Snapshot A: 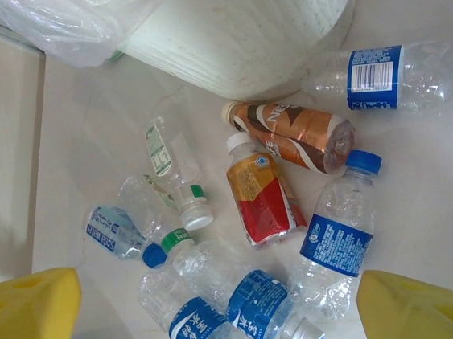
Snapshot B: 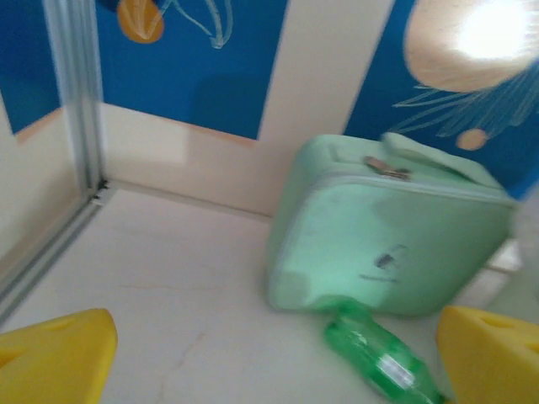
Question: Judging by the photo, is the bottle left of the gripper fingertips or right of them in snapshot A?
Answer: right

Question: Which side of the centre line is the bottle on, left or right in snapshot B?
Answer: right

